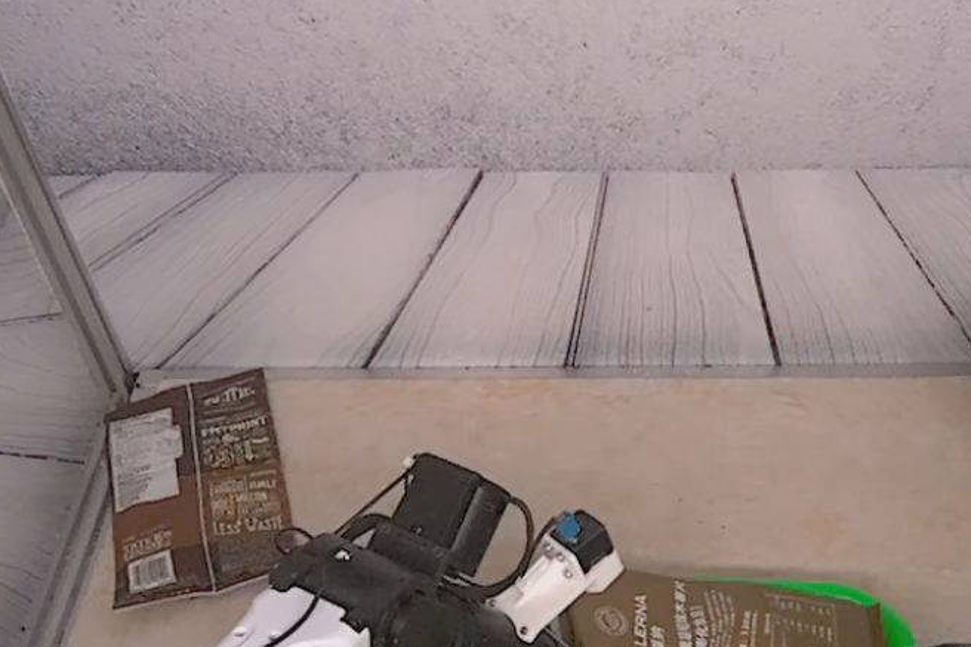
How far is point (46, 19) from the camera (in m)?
0.960
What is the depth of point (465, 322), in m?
1.218
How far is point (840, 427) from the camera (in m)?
1.194
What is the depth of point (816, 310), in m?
1.206
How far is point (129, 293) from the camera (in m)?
1.188
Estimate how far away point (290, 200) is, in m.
1.101
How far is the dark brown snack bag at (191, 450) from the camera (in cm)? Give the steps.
Edge pixels: (107, 466), (275, 435)
Actual span ≈ 16.8 cm
Span in pixels = √((275 − 107)² + (466 − 435)²) = 171 px
Focal length ≈ 1120 px
Distance = focal length × actual span / span in pixels = 1120 × 16.8 / 171 = 110.0 cm
